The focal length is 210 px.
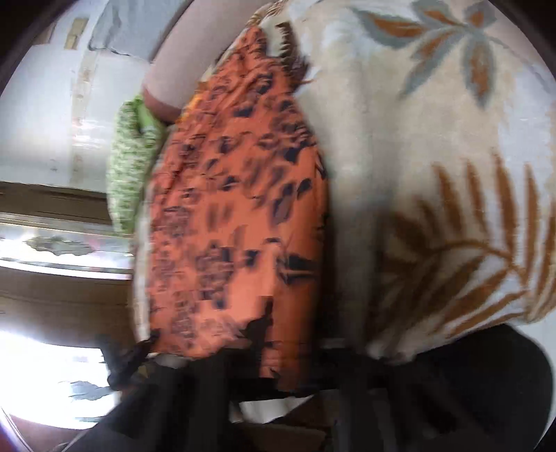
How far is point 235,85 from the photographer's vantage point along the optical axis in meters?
0.222

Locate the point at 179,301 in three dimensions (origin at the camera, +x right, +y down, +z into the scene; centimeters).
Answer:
(-12.3, 6.8, 23.1)

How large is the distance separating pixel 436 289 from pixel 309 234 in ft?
0.212

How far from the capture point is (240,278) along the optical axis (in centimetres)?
14.4

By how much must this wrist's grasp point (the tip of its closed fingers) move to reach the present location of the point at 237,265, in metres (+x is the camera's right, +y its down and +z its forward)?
(-0.033, -0.022, 0.020)

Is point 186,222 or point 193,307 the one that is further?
point 186,222

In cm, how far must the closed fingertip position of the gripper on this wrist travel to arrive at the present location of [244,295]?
2.7

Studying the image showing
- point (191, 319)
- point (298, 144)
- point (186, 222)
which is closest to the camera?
point (298, 144)

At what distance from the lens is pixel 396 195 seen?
80 millimetres

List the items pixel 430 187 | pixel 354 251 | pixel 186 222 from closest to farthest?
pixel 430 187 < pixel 354 251 < pixel 186 222

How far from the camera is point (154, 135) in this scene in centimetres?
53.7

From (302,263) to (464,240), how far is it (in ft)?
0.242

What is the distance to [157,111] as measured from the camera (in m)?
0.505

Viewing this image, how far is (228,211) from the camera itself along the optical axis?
0.171 metres

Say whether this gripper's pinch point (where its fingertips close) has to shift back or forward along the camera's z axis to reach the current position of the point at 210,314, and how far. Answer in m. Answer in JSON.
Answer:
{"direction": "forward", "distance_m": 0.042}

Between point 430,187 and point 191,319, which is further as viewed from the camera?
point 191,319

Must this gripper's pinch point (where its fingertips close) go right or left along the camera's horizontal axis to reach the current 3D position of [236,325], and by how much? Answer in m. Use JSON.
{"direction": "left", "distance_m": 0.033}

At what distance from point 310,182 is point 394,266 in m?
0.058

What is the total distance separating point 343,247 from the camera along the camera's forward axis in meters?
0.099

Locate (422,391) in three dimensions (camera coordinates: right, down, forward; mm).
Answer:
(46, 48, 46)

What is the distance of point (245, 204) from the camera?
0.152 meters

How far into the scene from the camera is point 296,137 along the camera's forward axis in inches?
4.77

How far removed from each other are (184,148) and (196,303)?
0.884 feet

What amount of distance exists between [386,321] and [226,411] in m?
0.072

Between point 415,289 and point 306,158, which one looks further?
point 306,158

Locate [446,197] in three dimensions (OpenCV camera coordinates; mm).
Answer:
(63, -18, 63)

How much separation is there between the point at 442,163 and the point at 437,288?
49mm
